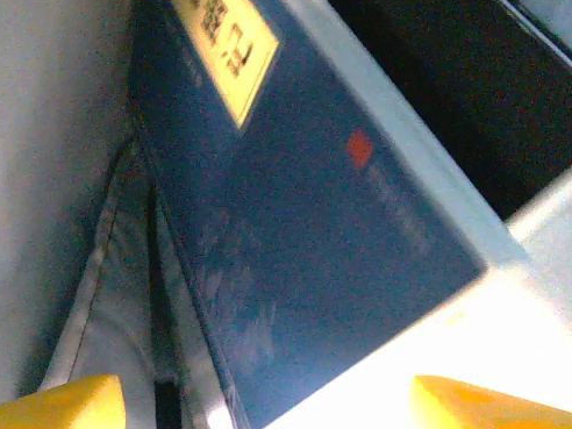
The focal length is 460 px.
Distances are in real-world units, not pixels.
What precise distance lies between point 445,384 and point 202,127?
0.113m

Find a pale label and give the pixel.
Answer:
[222,27]

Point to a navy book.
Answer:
[302,226]

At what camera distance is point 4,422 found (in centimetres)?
6.9

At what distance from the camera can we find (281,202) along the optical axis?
0.122 meters

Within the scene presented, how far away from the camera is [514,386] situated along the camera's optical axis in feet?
0.432

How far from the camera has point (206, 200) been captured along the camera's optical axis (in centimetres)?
16.2

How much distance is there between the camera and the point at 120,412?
0.091m

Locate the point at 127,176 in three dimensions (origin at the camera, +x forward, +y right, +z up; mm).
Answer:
(243, -86, 21)

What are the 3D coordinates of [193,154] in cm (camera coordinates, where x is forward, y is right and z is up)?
(16.8, -3.4, 2.2)

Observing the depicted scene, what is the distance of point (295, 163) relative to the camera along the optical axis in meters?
0.115

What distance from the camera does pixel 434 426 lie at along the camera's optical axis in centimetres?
8.1

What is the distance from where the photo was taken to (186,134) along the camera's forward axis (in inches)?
6.74
